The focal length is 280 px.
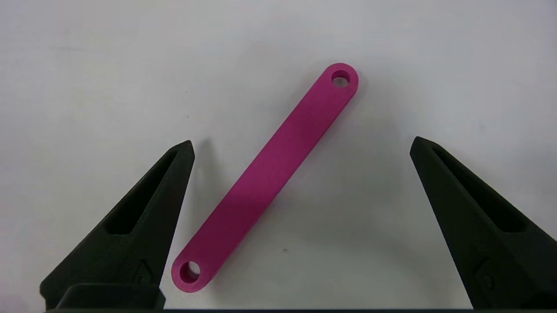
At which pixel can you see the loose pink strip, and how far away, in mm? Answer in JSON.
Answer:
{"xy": [265, 176], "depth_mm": 129}

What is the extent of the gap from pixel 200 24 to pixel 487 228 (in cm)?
15.7

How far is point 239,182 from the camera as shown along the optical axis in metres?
0.129

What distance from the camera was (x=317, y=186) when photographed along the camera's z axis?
0.441 feet

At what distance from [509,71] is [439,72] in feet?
0.110

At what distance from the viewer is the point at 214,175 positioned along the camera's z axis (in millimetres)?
138

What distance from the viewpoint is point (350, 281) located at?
12.5cm

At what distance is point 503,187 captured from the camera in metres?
0.129

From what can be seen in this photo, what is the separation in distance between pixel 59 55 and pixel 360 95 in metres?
0.166

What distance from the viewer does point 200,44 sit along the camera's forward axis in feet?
0.498

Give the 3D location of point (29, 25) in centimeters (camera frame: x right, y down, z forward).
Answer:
(-14.4, -7.7, 16.1)

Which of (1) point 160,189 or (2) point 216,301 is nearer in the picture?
(1) point 160,189

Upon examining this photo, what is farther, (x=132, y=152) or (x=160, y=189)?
(x=132, y=152)

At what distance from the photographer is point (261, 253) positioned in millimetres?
130

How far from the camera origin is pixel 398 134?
137 mm

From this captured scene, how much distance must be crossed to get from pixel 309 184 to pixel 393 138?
0.152 feet

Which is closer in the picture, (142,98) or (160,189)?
(160,189)

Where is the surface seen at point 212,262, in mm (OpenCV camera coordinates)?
(-30, 44, 122)
